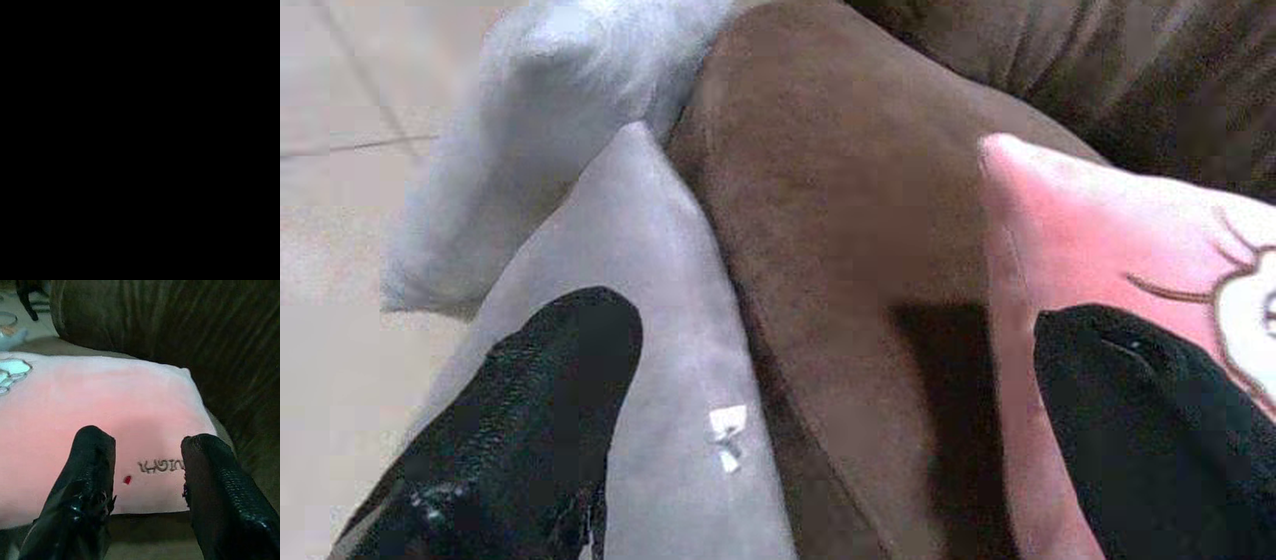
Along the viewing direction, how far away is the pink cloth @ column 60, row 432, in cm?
27.5 cm
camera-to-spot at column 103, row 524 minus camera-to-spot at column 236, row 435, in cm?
-44.9 cm
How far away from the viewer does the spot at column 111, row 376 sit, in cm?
33.5 cm
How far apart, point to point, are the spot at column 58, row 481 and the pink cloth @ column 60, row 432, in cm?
22.1 cm
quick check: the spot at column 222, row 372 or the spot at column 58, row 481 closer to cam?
the spot at column 58, row 481
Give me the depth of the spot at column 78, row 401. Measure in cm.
30.2 cm
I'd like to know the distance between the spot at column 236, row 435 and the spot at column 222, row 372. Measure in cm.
15.0 cm
